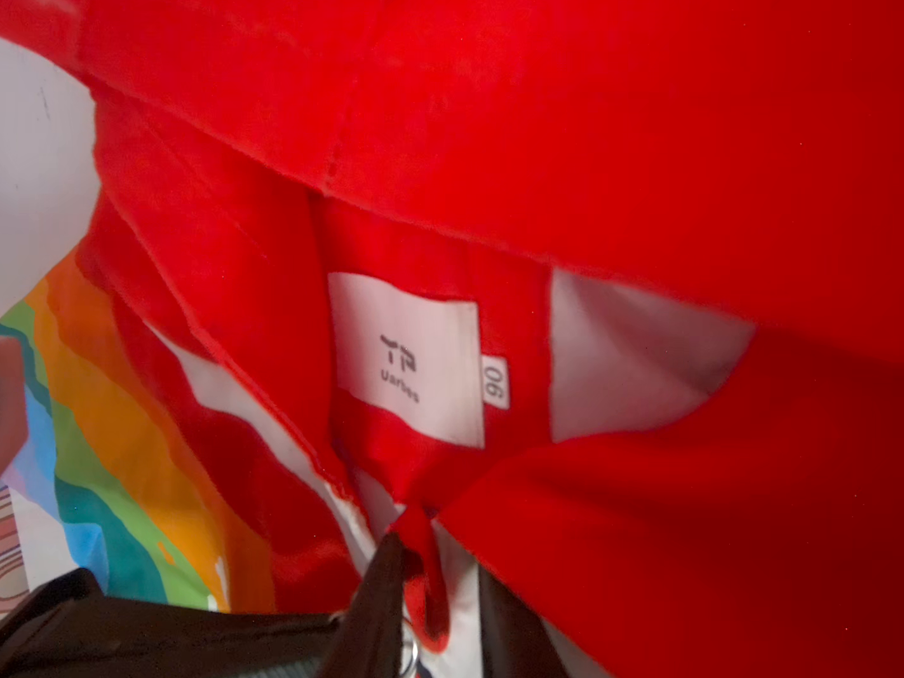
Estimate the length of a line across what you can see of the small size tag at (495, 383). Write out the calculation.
Actual size: about 1.0 cm
Edges: (495, 356), (496, 406)
Size in pixels = sqrt((496 - 495)^2 + (406 - 356)^2) = 50 px
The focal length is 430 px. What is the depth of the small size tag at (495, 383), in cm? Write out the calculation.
Depth = focal length * actual size / size in pixels = 430 * 1.0 / 50 = 8.6 cm
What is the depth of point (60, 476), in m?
0.215
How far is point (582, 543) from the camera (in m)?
0.073
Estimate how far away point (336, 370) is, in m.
0.118
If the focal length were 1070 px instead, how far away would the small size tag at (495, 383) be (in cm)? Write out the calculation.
Depth = focal length * actual size / size in pixels = 1070 * 1.0 / 50 = 21.4 cm
